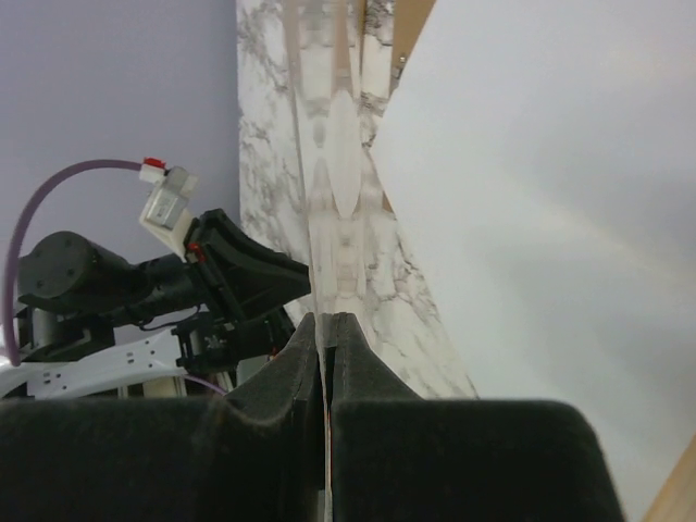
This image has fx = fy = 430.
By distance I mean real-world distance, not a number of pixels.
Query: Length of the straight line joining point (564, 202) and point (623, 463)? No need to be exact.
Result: Approx. 5 inches.
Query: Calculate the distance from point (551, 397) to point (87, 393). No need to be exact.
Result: Approx. 23 inches.
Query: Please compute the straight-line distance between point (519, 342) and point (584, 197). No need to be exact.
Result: Approx. 3 inches.
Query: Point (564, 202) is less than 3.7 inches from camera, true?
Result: No.
